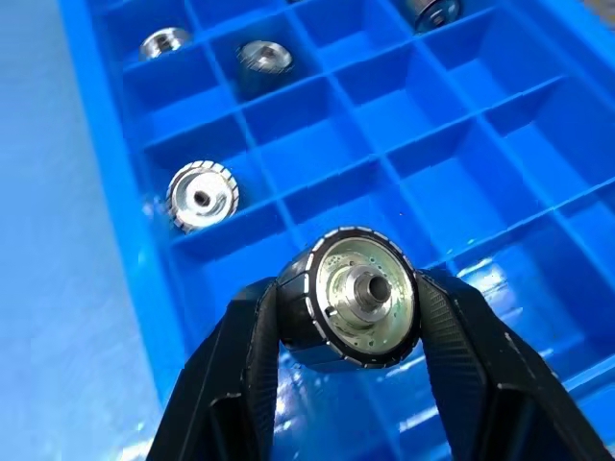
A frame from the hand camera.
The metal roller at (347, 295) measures four centimetres across.
